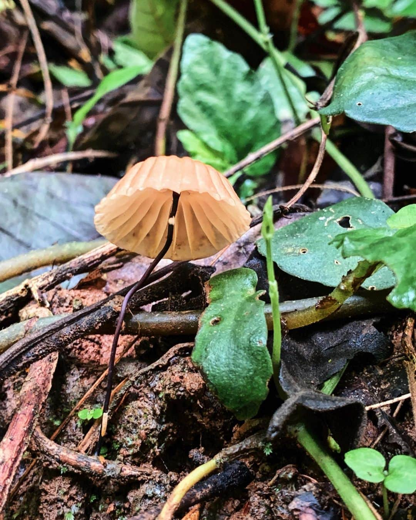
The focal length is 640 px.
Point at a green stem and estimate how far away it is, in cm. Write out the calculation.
Pixel: (272, 287)
Opposite edges: (269, 196), (278, 388)
Size in pixels = √((278 − 269)² + (388 − 196)²) = 192 px
Physical size ≈ 2.7 cm
Depth = focal length × physical size ÷ size in pixels = 640 × 2.7 ÷ 192 = 9.0 cm
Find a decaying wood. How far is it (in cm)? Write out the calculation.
Pixel: (92, 463)
Opposite edges: (34, 445), (167, 480)
Size in pixels = √((167 − 34)² + (480 − 445)²) = 138 px
Physical size ≈ 2.2 cm
Depth = focal length × physical size ÷ size in pixels = 640 × 2.2 ÷ 138 = 10.2 cm
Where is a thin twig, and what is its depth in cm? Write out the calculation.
Pixel: (69, 417)
Opposite edges: (9, 500), (136, 336)
Size in pixels = √((136 − 9)² + (500 − 336)²) = 207 px
Physical size ≈ 3.7 cm
Depth = focal length × physical size ÷ size in pixels = 640 × 3.7 ÷ 207 = 11.4 cm
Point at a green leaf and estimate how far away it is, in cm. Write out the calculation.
Pixel: (235, 342)
Opposite edges: (229, 271), (240, 418)
Size in pixels = √((240 − 229)² + (418 − 271)²) = 147 px
Physical size ≈ 2.3 cm
Depth = focal length × physical size ÷ size in pixels = 640 × 2.3 ÷ 147 = 10.0 cm
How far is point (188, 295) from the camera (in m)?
0.121
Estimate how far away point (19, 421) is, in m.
0.107
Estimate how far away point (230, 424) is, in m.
0.107
